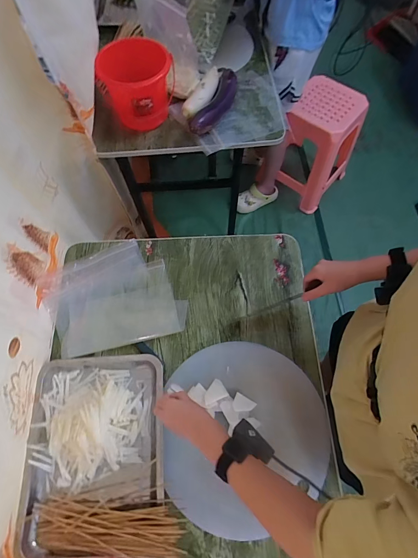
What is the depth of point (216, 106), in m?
0.919
